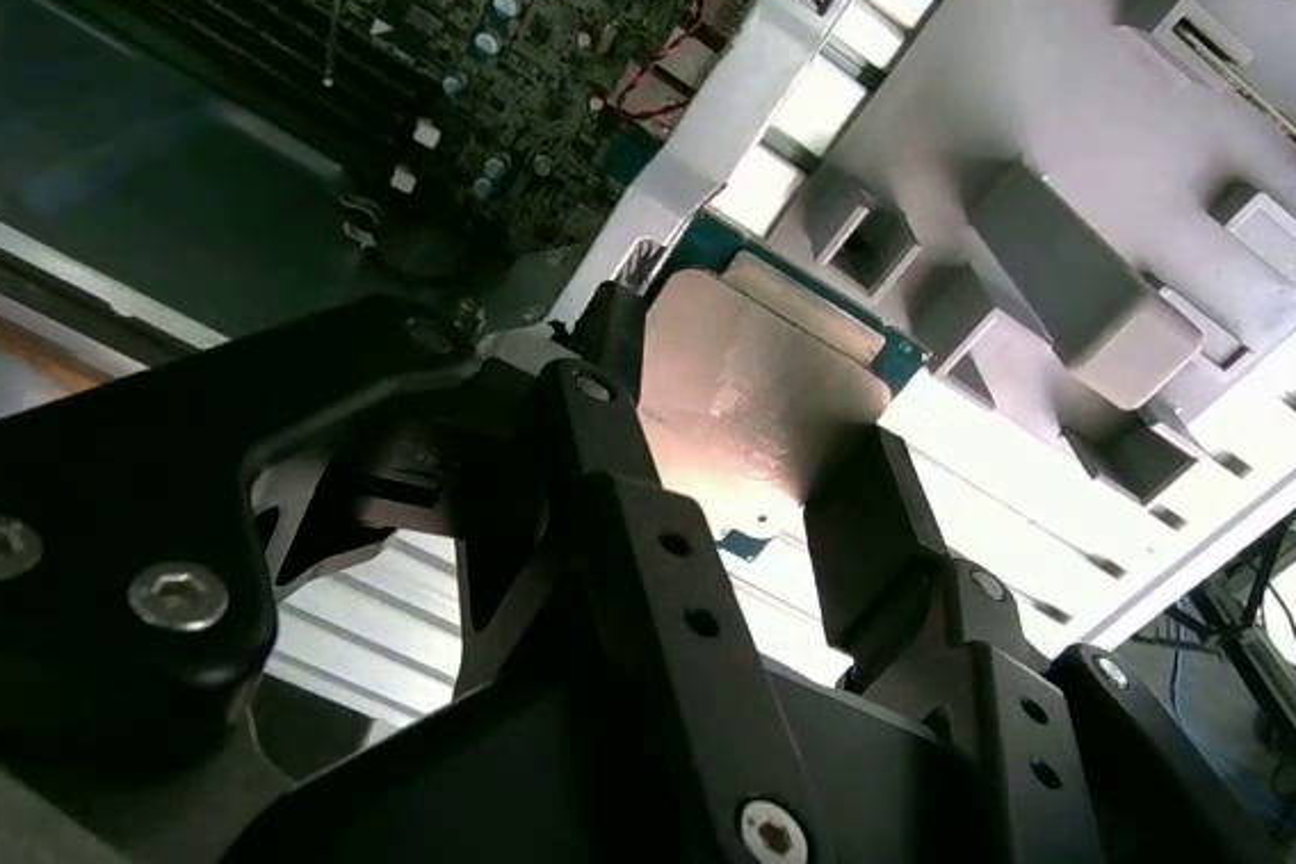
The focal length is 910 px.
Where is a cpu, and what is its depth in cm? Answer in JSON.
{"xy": [756, 388], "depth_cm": 14.5}
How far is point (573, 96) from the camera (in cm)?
33.4
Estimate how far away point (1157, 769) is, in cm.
9.7
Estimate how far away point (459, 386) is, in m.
0.105
